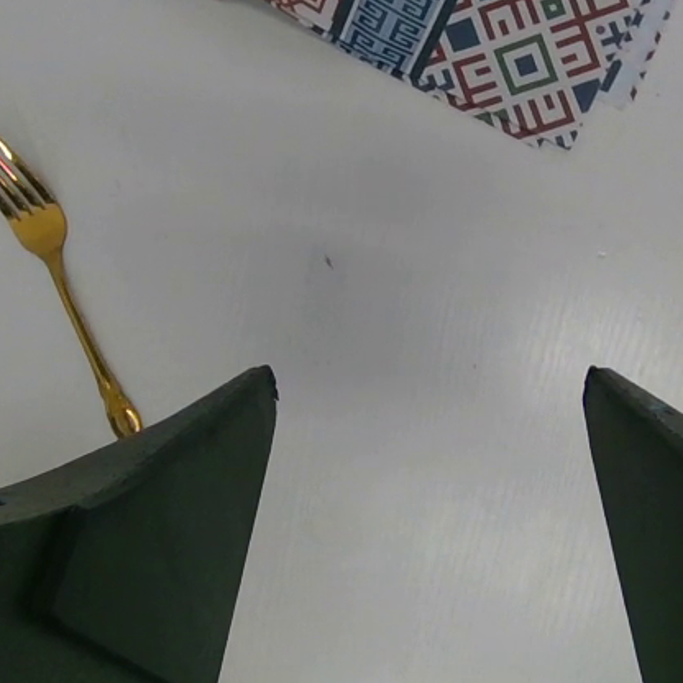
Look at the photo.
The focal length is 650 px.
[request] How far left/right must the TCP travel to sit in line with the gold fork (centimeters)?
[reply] Left: 20.2 centimetres.
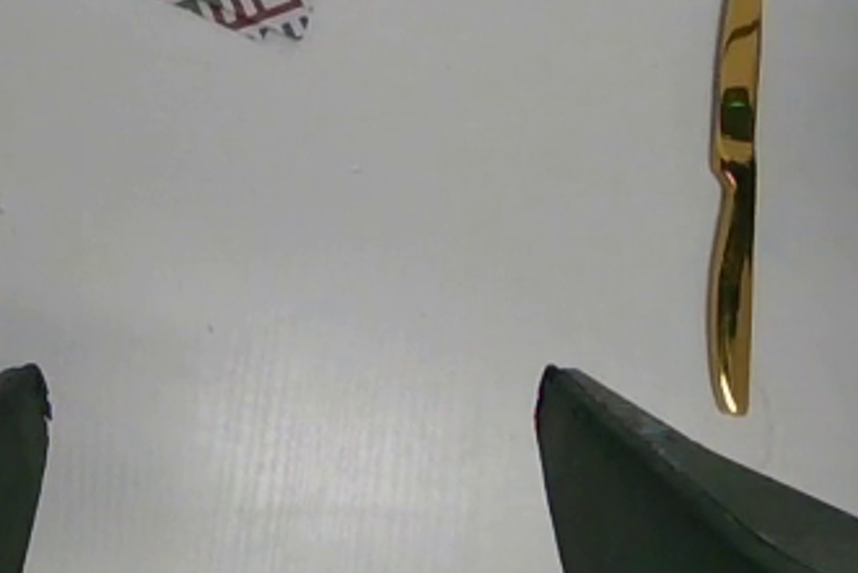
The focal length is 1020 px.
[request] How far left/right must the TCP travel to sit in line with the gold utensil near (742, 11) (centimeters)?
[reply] Right: 19.1 centimetres.
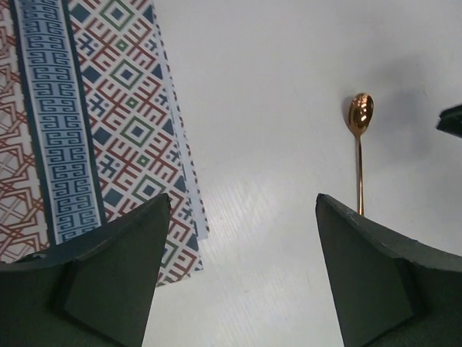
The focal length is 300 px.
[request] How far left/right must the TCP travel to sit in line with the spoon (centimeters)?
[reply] Right: 15.2 centimetres.
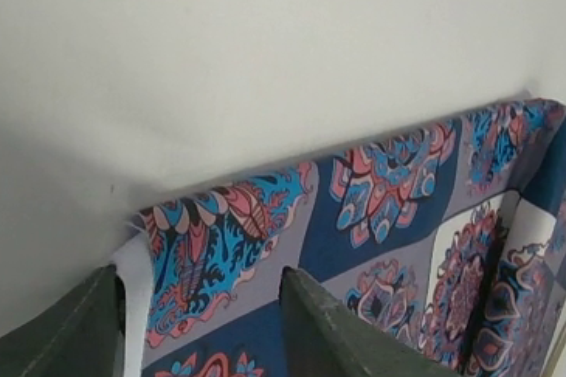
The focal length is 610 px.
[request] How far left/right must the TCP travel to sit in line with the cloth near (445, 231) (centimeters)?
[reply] Right: 12.3 centimetres.
